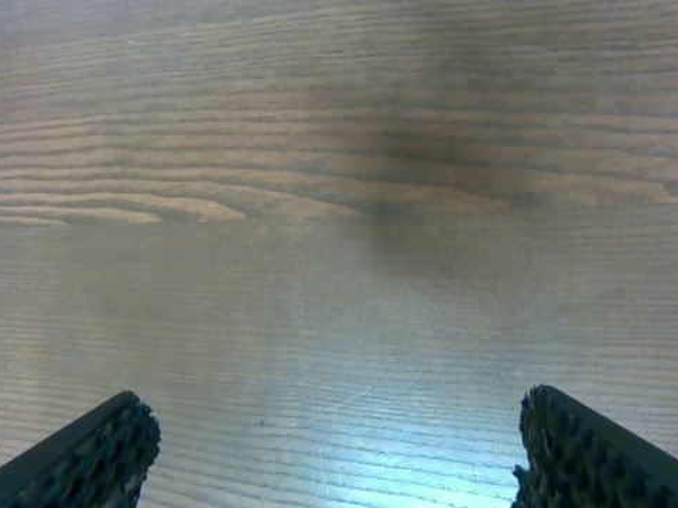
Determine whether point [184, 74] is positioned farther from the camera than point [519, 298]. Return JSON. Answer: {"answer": true}
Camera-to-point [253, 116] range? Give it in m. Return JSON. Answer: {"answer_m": 0.302}
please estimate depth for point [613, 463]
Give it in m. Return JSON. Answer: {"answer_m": 0.067}
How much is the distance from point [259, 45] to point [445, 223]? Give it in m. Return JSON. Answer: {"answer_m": 0.174}
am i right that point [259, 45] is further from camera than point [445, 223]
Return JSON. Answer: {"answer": true}
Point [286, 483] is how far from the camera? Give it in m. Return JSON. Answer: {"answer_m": 0.265}
